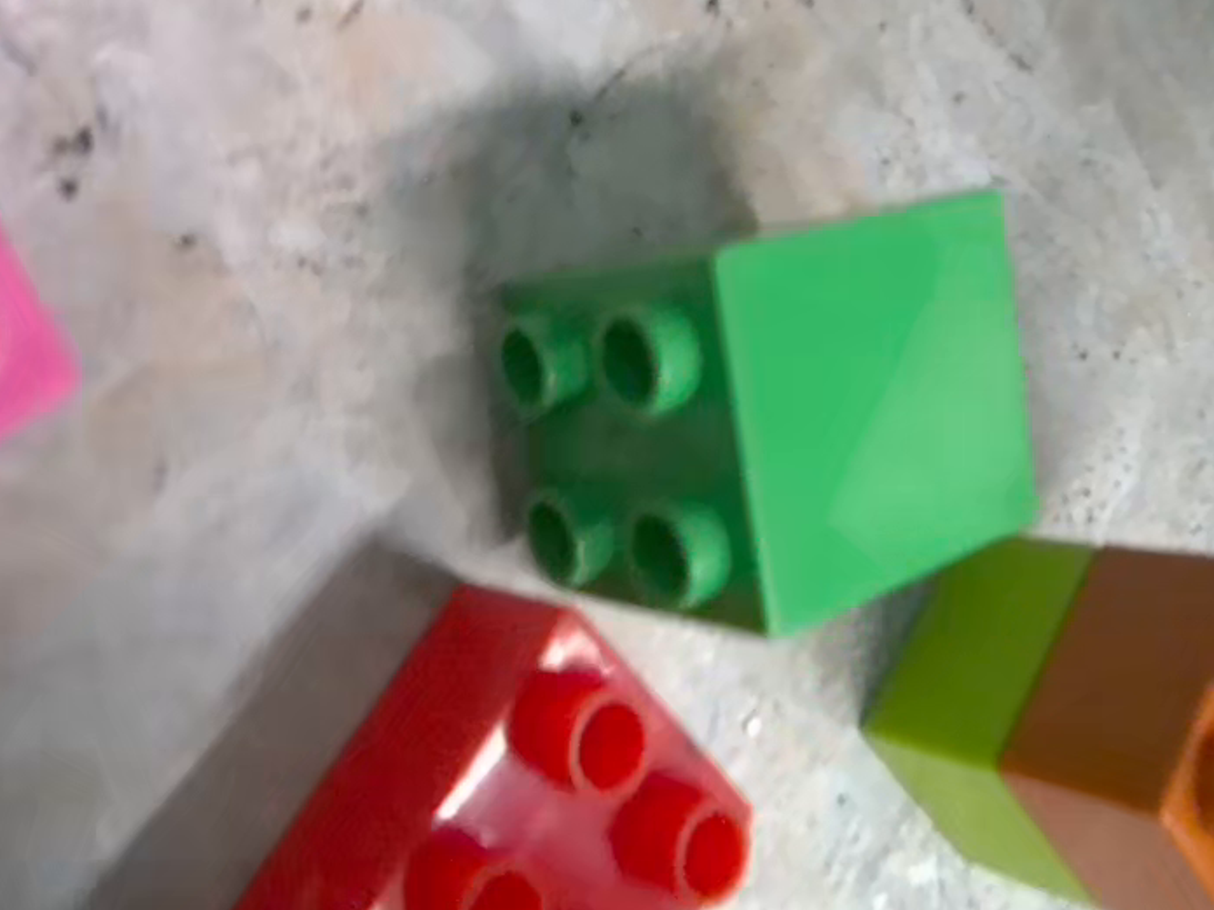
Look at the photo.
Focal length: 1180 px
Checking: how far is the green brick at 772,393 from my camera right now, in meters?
0.102 m.
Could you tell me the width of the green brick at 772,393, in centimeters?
3.3 cm.
